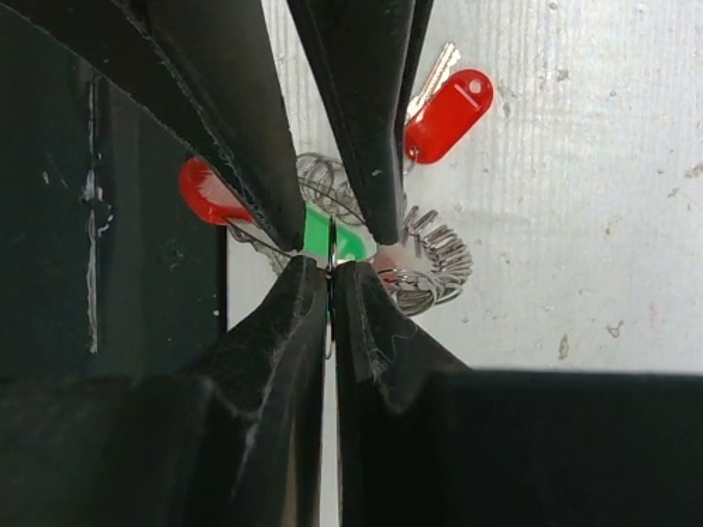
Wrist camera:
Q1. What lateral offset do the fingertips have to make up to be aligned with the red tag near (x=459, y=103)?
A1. Right: 5.6 centimetres

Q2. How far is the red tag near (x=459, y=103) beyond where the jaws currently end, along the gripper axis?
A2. Approximately 12.5 centimetres

